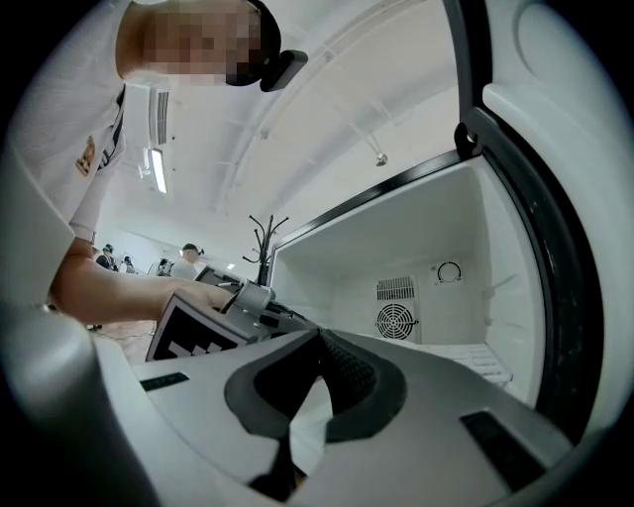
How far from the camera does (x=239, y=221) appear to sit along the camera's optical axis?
211.61 inches

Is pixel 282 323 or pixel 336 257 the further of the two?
pixel 336 257

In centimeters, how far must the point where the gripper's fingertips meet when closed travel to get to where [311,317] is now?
28.6

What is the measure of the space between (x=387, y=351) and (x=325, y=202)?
15.235 feet

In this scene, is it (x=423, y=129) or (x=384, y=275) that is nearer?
(x=384, y=275)

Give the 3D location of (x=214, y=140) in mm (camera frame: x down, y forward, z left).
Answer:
(-2557, 2479, 2322)

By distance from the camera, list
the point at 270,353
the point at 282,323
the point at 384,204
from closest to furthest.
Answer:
1. the point at 270,353
2. the point at 282,323
3. the point at 384,204

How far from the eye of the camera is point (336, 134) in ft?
8.614

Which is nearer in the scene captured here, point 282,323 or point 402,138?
point 282,323

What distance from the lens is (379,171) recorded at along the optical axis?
3211 millimetres

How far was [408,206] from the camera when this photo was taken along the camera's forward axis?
180 millimetres

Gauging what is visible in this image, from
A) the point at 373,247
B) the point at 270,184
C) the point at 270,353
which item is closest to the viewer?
the point at 270,353

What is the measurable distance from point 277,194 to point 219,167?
5.875 feet

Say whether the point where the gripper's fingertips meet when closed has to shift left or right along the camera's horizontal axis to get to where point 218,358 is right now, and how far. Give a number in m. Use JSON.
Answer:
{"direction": "left", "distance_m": 0.041}

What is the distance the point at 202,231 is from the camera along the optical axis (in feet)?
16.476

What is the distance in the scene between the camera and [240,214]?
5012mm

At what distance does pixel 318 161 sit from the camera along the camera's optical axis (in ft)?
10.721

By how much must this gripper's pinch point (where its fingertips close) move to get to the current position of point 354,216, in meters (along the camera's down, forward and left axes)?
(-0.110, 0.112, -0.062)

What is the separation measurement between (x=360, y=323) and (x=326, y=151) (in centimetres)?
364.6

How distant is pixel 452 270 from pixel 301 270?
0.347 metres

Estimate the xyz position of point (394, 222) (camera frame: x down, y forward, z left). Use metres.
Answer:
(-0.048, 0.213, -0.118)

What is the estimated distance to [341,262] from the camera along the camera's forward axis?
0.377m

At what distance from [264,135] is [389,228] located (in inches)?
137.89

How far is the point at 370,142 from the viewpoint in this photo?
8.120ft

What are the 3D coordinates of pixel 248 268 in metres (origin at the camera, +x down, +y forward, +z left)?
(0.632, 5.937, 2.929)

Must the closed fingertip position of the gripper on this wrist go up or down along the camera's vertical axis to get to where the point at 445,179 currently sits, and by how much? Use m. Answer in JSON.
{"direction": "up", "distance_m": 0.138}

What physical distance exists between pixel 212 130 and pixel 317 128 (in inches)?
89.25
